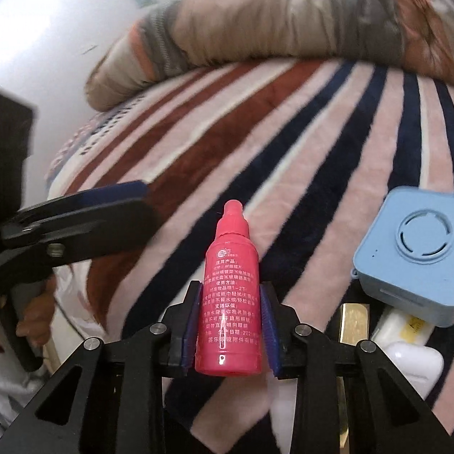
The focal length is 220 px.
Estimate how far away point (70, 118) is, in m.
1.228
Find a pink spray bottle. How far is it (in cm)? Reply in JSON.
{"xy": [232, 295], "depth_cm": 10.8}
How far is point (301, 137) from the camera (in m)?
0.224
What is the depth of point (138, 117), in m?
0.467
